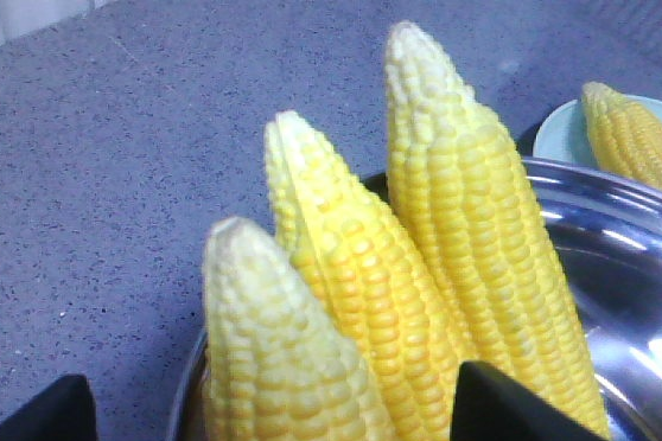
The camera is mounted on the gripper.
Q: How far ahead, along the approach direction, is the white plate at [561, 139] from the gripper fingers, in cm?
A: 31.8 cm
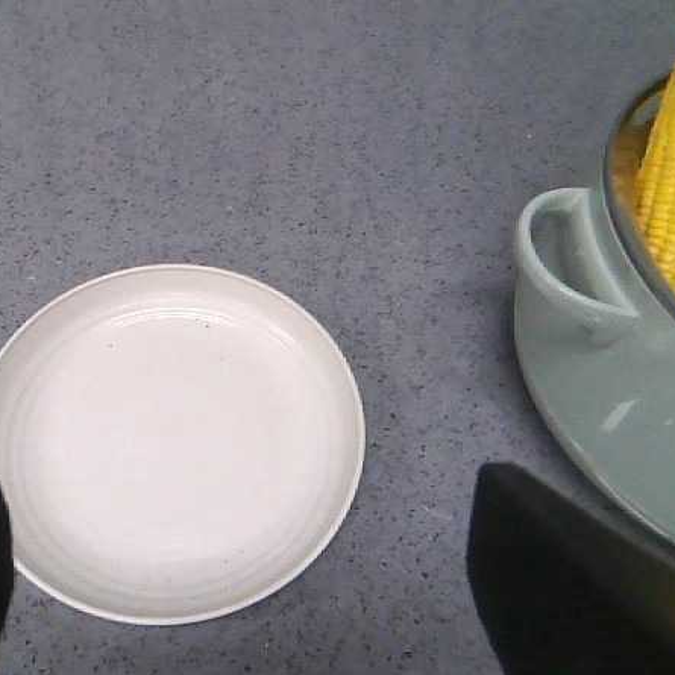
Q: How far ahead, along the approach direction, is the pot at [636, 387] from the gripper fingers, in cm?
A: 18.3 cm
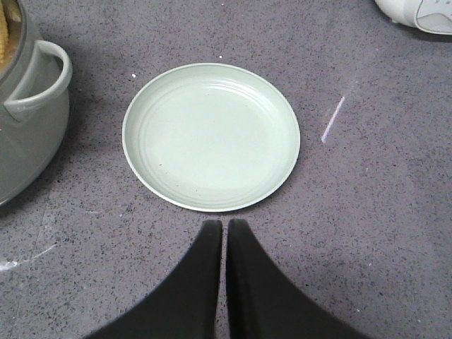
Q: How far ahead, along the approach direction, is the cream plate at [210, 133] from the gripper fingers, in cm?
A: 29.5 cm
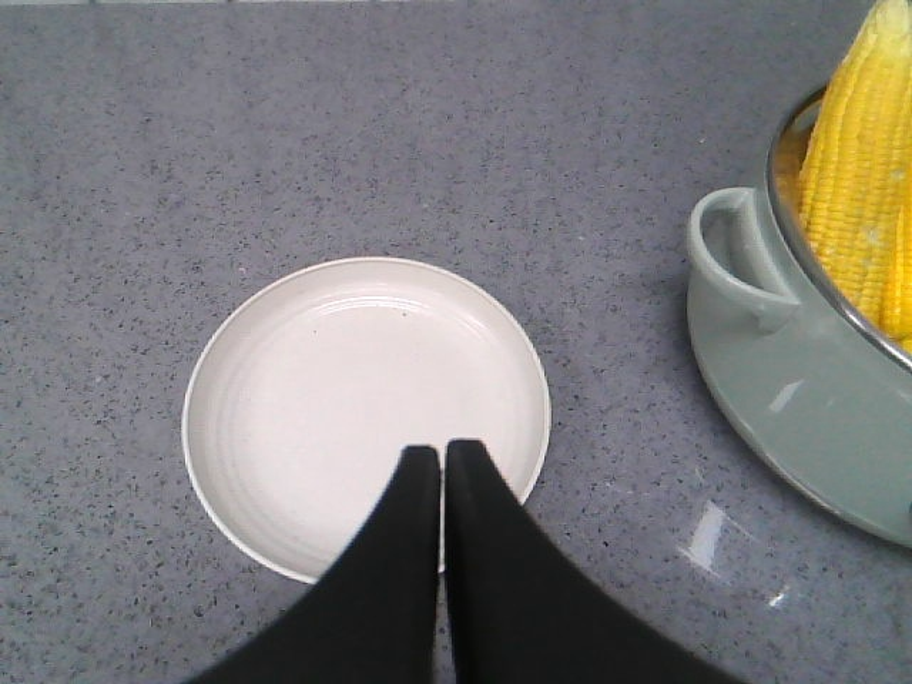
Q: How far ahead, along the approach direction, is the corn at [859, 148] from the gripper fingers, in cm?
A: 23.9 cm
